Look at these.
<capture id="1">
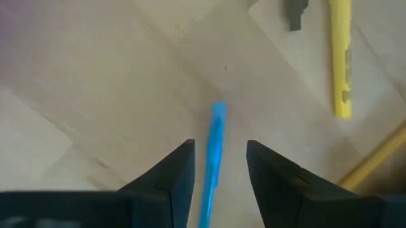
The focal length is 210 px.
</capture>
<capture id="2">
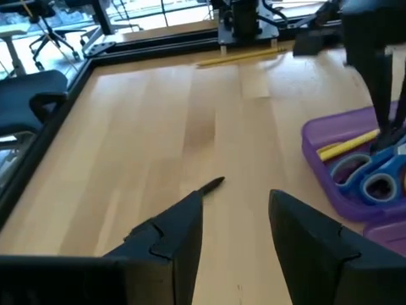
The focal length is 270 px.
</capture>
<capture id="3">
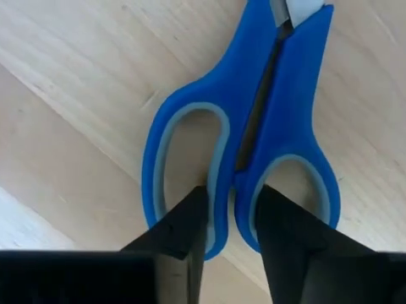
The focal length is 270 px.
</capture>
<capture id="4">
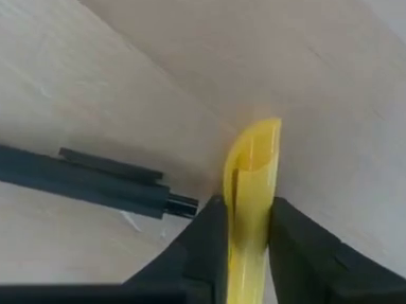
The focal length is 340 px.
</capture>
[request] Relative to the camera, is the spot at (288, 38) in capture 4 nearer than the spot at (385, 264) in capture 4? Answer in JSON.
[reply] {"estimate": true}
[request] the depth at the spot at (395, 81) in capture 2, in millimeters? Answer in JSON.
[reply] {"estimate_mm": 456}
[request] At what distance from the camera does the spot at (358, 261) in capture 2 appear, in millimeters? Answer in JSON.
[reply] {"estimate_mm": 55}
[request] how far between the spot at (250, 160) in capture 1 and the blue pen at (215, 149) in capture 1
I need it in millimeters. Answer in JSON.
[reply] {"estimate_mm": 49}
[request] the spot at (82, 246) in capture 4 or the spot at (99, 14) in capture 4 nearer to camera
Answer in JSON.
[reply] {"estimate": "spot at (99, 14) in capture 4"}
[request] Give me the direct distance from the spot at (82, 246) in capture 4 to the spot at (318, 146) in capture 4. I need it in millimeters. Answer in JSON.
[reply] {"estimate_mm": 75}
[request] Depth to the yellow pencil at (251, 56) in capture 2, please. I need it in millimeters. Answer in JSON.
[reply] {"estimate_mm": 584}
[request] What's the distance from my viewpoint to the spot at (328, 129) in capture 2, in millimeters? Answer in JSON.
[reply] {"estimate_mm": 373}
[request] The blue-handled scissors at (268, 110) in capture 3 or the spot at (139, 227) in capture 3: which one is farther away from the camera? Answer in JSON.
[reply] {"estimate": "spot at (139, 227) in capture 3"}
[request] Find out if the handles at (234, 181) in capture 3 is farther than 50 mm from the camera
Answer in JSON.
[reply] {"estimate": true}
